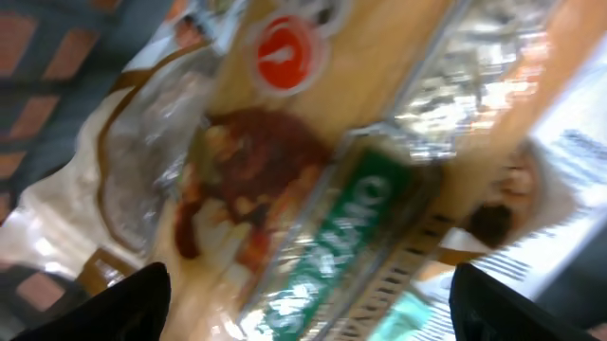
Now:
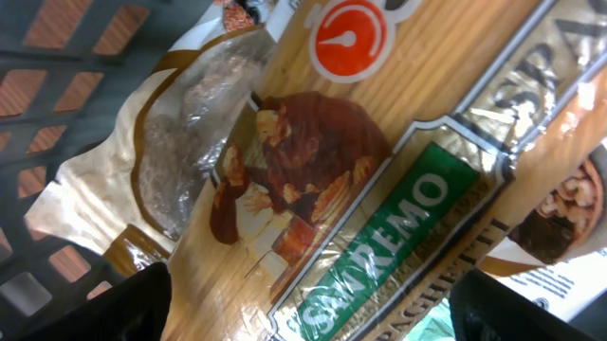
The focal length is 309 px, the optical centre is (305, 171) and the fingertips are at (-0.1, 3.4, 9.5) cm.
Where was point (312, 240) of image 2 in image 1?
[269, 248]
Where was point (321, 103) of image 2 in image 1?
[266, 117]
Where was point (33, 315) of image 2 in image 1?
out of view
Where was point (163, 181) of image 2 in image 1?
[128, 200]
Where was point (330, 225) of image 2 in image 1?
[284, 232]
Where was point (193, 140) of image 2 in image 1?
[154, 158]
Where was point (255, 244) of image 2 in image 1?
[217, 257]
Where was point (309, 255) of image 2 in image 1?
[268, 262]
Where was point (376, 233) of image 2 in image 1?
[329, 235]
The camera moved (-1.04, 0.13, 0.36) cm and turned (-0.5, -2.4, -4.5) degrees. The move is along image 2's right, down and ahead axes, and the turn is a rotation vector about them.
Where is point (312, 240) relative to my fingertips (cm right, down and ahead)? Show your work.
In image 1: (269, 248)
Lens distortion: small
Corrected for the turn = (269, 248) rotated by (0.5, 2.4, 4.5) degrees = (276, 242)
Parallax in x = 276 - 312 = -36 px
Pixels from centre = 276 - 305 = -29 px
Depth = (focal length * move right - pixels from centre * move ahead) / parallax = (309 * (-1.04) - (-29) * 0.36) / (-36) = (-321.36 - (-10.44)) / (-36) = -310.92 / (-36) = 8.6 cm
Right of the camera = (x - centre x) * depth / focal length = (312 - 305) * 8.6 / 309 = 0.2 cm
Down from the camera = (y - centre y) * depth / focal length = (240 - 171) * 8.6 / 309 = 1.9 cm
Offset = (right, down, depth) - fingertips = (0.2, 1.9, 8.6) - (-0.1, 3.4, 9.5) = (0.3, -1.5, -0.9) cm
Between the fingers? maybe
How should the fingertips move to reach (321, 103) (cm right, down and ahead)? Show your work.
In image 1: (266, 117)
Lens distortion: small
Corrected for the turn = (266, 117) rotated by (0.5, 2.4, 4.5) degrees = (283, 112)
Parallax in x = 283 - 321 = -38 px
Pixels from centre = 283 - 305 = -22 px
Depth = (focal length * move right - pixels from centre * move ahead) / parallax = (309 * (-1.04) - (-22) * 0.36) / (-38) = (-321.36 - (-7.92)) / (-38) = -313.44 / (-38) = 8.2 cm
Right of the camera = (x - centre x) * depth / focal length = (321 - 305) * 8.2 / 309 = 0.4 cm
Down from the camera = (y - centre y) * depth / focal length = (103 - 171) * 8.2 / 309 = -1.8 cm
Offset = (right, down, depth) - fingertips = (0.4, -1.8, 8.2) - (-0.1, 3.4, 9.5) = (0.5, -5.2, -1.3) cm
Between the fingers? no
